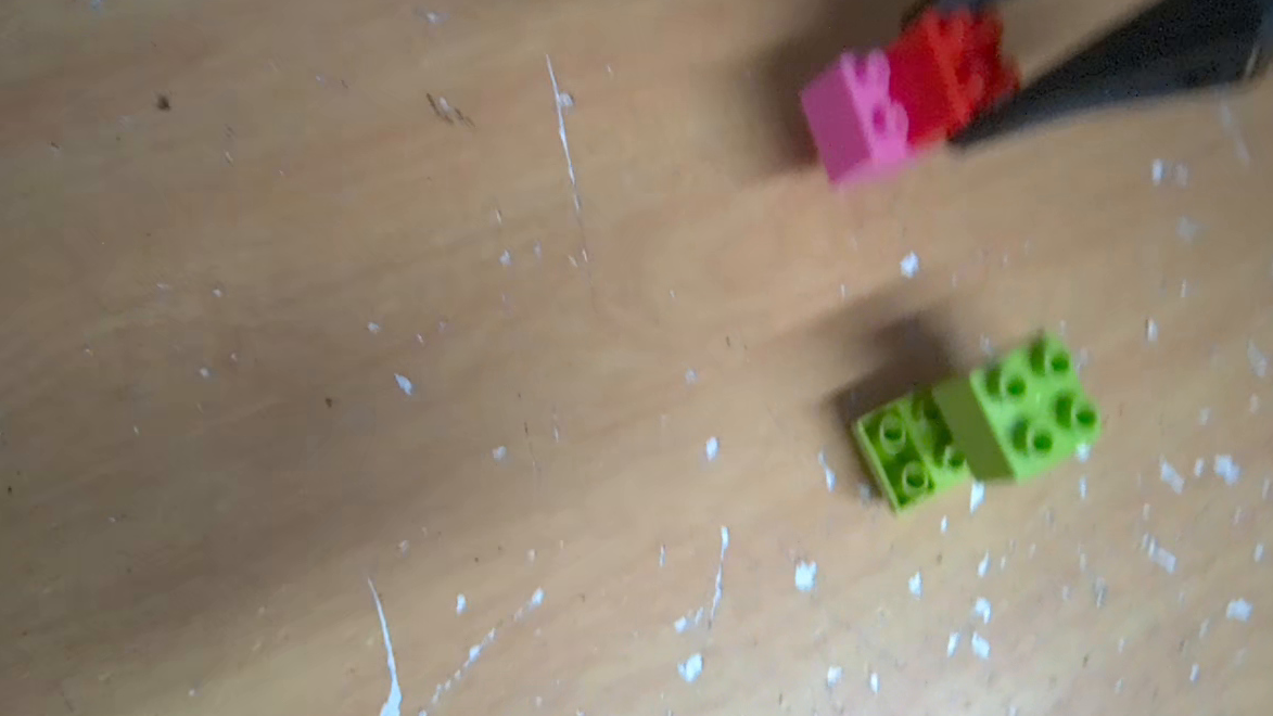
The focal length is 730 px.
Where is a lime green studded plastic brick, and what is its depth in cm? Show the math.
Position in the image: (1017, 411)
Opposite edges: (995, 363), (1045, 469)
Apparent span = √((1045 - 995)² + (469 - 363)²) = 117 px
True span ≈ 3.1 cm
Depth = focal length · true span / apparent span = 730 · 3.1 / 117 = 19.3 cm
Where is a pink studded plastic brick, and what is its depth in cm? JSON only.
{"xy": [857, 122], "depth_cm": 23.5}
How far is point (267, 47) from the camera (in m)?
0.255
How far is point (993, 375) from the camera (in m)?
0.208
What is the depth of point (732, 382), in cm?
25.9
